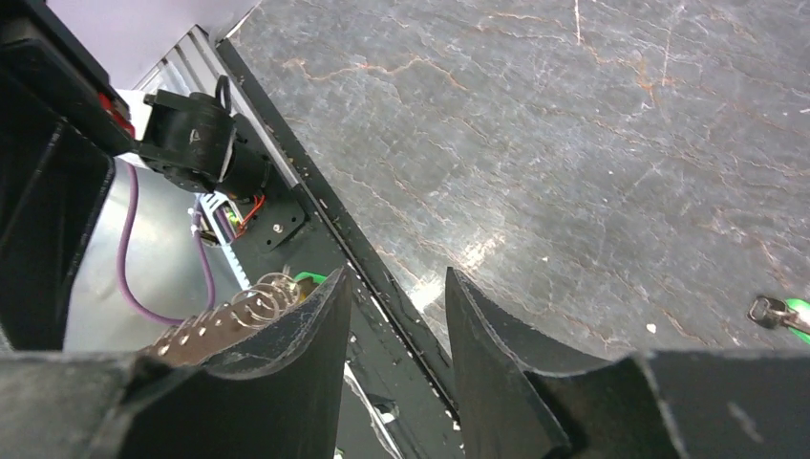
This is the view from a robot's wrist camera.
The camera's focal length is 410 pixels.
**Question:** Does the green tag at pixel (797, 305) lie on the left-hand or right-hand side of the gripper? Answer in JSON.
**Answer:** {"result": "right"}

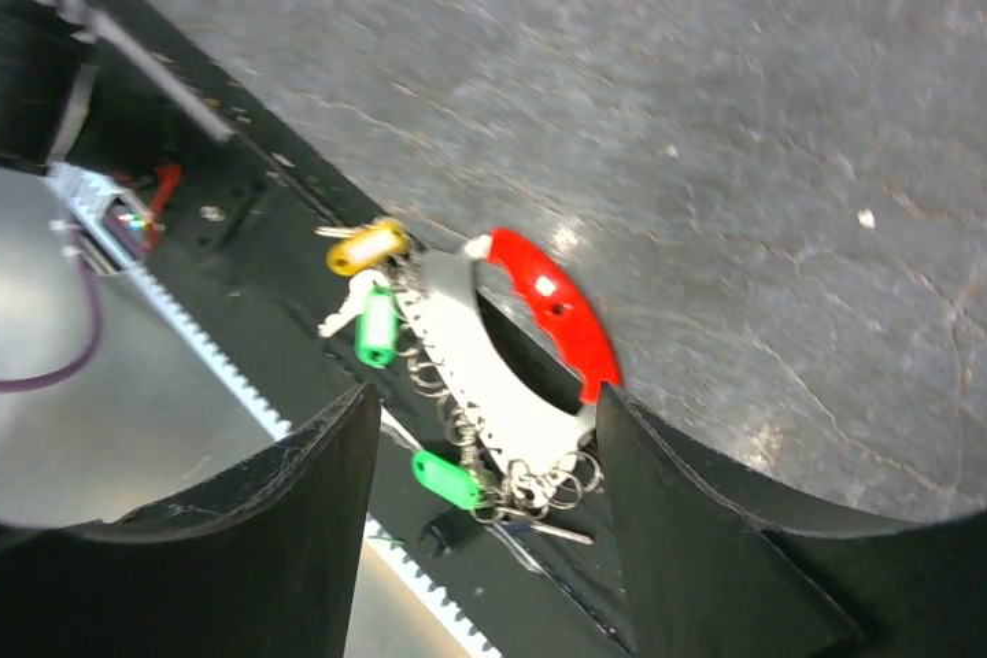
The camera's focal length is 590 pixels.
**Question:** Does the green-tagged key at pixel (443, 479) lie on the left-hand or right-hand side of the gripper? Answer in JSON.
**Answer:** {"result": "left"}

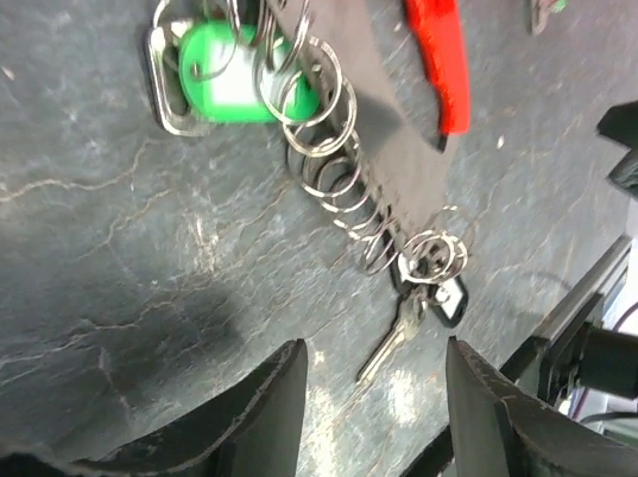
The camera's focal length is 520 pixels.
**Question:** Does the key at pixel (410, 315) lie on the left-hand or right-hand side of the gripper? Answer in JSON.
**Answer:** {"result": "right"}

